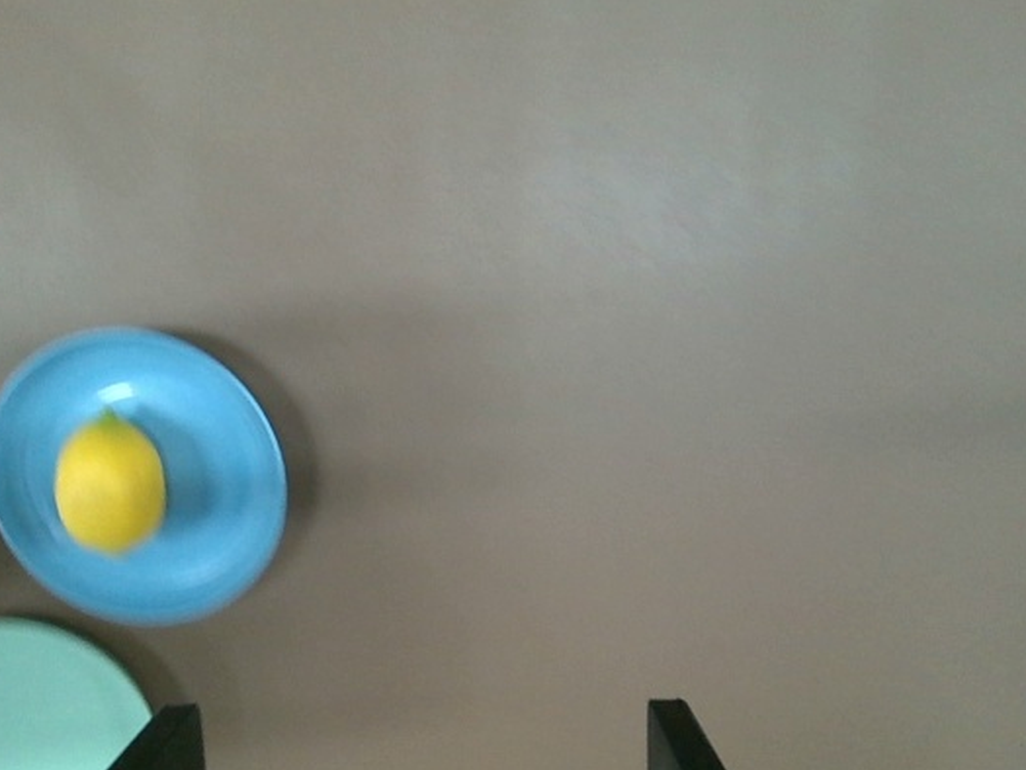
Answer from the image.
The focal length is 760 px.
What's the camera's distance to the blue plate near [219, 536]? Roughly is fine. Its depth is about 52cm.
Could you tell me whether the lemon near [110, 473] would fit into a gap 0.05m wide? no
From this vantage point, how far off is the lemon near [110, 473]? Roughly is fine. 45cm.
